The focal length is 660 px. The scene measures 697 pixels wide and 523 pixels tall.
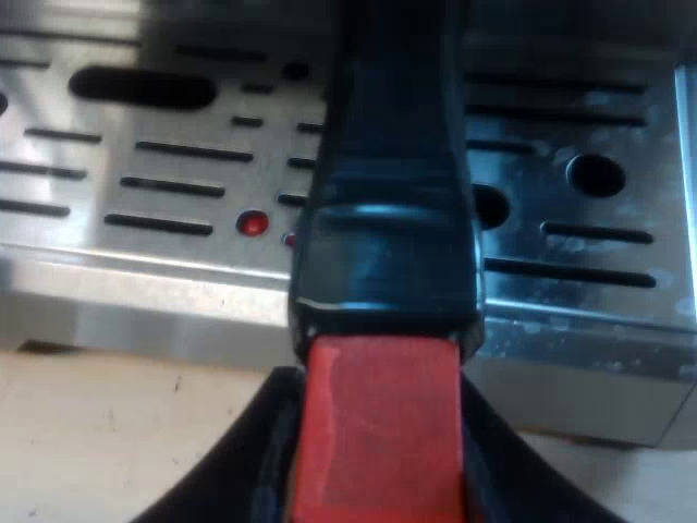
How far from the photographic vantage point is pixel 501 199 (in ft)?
0.735

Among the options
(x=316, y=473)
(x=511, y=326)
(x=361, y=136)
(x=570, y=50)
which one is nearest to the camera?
(x=316, y=473)

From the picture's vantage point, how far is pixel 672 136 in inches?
9.17

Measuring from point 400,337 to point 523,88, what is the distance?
0.592 feet

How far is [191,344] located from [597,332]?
0.444ft

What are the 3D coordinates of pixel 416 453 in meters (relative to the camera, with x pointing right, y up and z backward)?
(0.007, -0.023, -0.085)

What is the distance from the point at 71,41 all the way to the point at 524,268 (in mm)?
201

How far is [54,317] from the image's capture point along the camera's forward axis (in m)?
0.235

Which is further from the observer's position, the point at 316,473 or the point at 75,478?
the point at 75,478

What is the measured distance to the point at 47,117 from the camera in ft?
0.827

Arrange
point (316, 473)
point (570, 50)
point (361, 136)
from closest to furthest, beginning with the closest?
point (316, 473) → point (361, 136) → point (570, 50)

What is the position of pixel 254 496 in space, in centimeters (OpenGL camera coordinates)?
(-1.1, -2.4, -7.3)

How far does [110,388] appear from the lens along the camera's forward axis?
10.12 inches

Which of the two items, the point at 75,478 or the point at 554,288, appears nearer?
the point at 554,288

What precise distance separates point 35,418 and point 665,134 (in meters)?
0.251

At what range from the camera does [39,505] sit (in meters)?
0.236

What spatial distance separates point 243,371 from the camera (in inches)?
10.16

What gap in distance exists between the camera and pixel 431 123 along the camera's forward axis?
0.113 metres

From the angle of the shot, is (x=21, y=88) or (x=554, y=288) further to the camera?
(x=21, y=88)

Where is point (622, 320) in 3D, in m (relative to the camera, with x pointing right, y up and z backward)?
(0.079, -0.014, -0.200)

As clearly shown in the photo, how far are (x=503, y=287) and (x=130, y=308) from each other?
4.81 inches

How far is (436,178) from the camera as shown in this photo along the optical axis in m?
0.107
